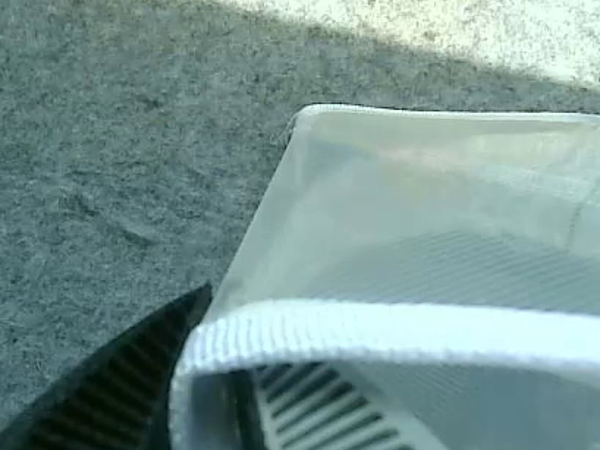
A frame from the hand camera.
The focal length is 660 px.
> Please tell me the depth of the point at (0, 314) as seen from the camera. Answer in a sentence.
The estimated depth of the point at (0, 314) from the camera is 0.270 metres.
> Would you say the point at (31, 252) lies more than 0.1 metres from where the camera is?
yep
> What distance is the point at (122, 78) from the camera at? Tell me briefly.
The scene depth at the point at (122, 78) is 0.285 metres.
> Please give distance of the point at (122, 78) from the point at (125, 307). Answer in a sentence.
Measured point to point, the point at (122, 78) and the point at (125, 307) are 0.100 metres apart.
